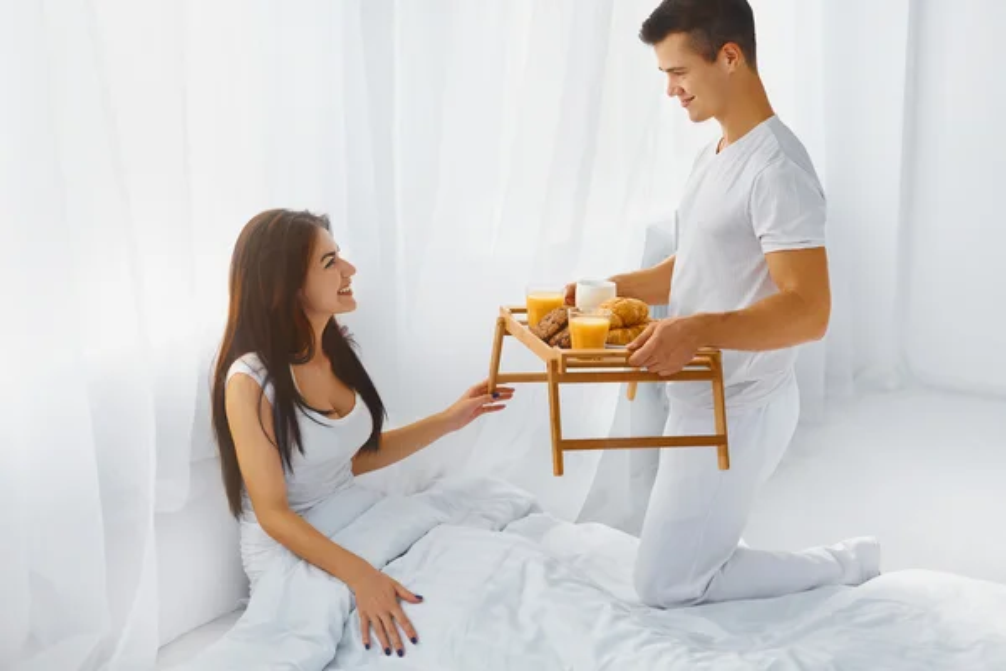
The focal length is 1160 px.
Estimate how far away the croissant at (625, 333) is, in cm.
193.4
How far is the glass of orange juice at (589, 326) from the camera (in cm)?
187.1
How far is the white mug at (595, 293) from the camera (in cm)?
203.5
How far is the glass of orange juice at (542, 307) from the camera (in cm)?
212.3
